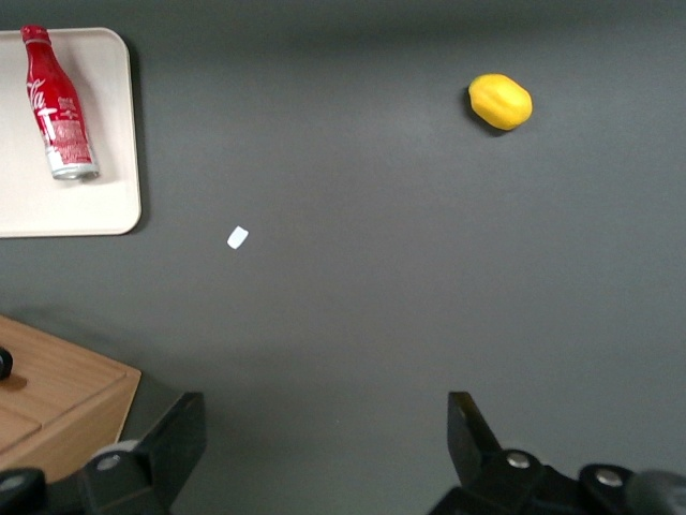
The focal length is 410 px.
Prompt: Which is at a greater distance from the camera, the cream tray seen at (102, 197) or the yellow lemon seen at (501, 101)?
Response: Looking at the cream tray seen at (102, 197) and the yellow lemon seen at (501, 101), the one further back is the cream tray.

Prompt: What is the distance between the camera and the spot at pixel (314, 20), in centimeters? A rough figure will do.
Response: Looking through the camera, the spot at pixel (314, 20) is about 53 cm away.

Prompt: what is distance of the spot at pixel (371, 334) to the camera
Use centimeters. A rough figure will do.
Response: The estimated depth of the spot at pixel (371, 334) from the camera is 57 cm.

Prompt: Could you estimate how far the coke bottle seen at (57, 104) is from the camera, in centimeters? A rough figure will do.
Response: The estimated depth of the coke bottle seen at (57, 104) from the camera is 51 cm.

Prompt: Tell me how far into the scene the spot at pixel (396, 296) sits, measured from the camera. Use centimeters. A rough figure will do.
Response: Relative to the camera, the spot at pixel (396, 296) sits at a depth of 56 cm.

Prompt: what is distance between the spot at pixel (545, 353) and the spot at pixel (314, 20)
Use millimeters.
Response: The distance separating the spot at pixel (545, 353) and the spot at pixel (314, 20) is roughly 540 mm.

